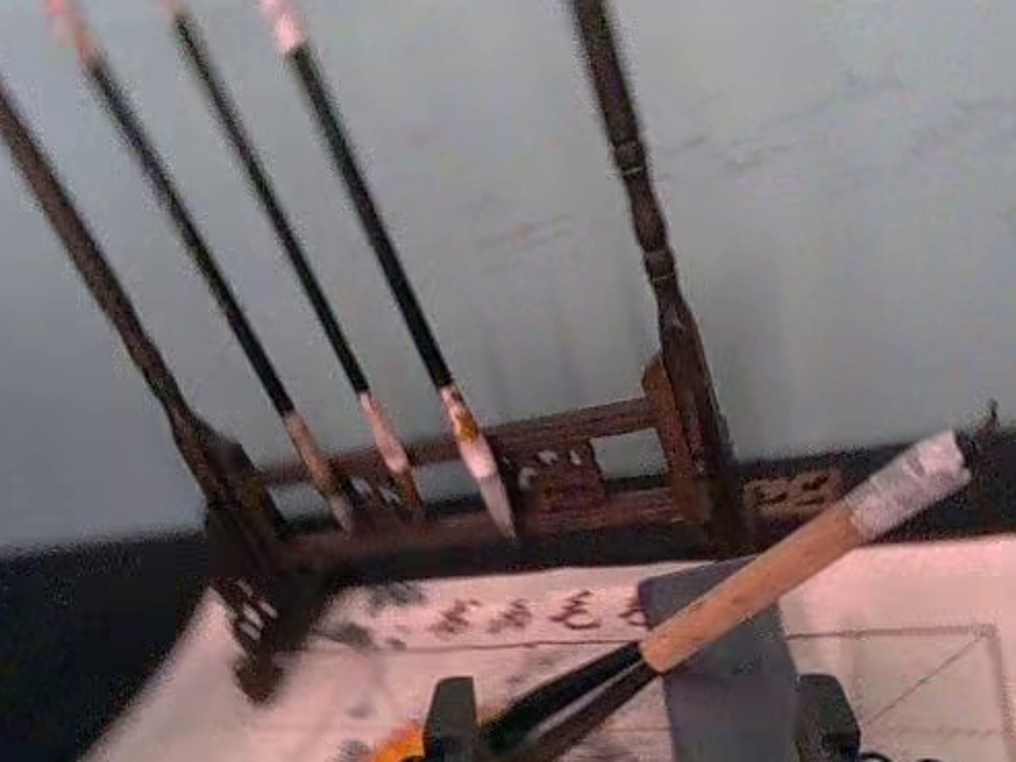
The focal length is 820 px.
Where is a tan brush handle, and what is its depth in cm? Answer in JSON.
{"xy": [928, 473], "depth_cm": 20.9}
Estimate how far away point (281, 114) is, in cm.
43.4
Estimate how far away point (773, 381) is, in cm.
44.8
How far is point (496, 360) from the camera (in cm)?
48.7
